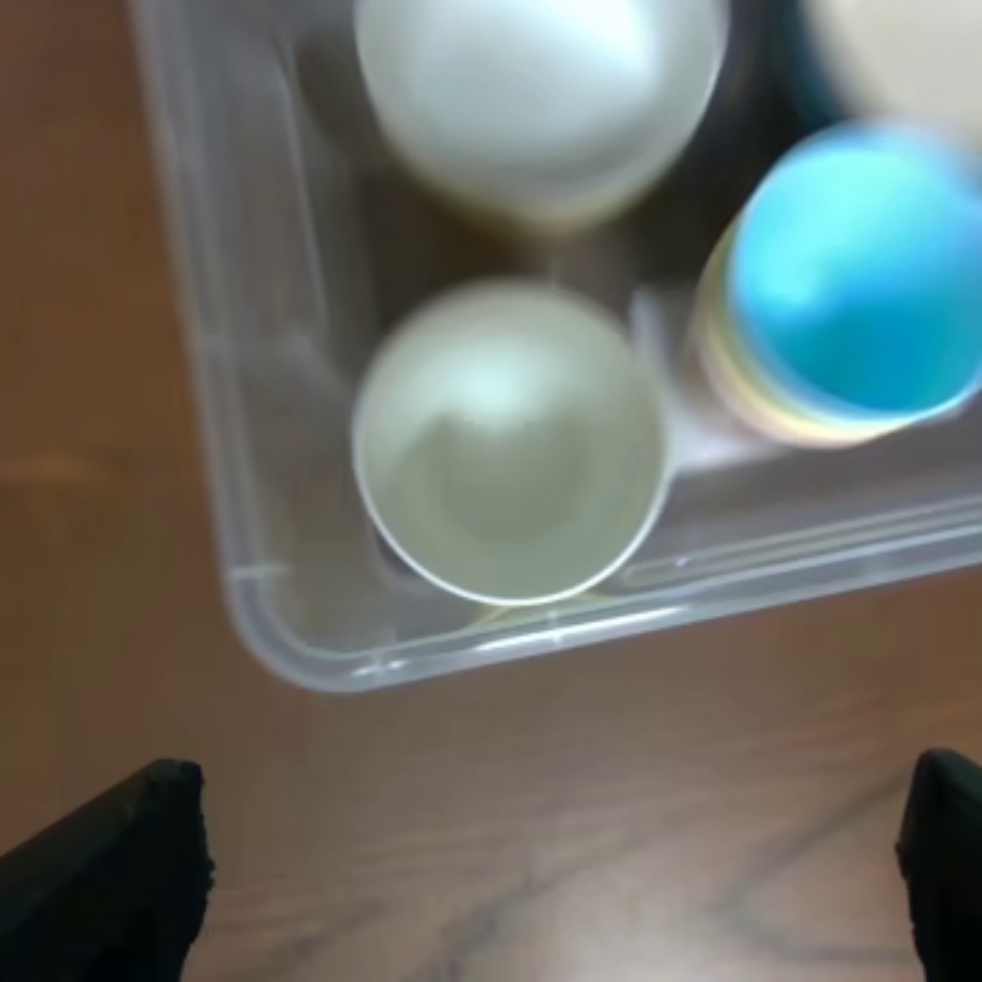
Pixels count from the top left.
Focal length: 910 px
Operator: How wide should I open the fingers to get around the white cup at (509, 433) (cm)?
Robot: ~7.5 cm.
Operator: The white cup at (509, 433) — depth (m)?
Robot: ~0.220 m.
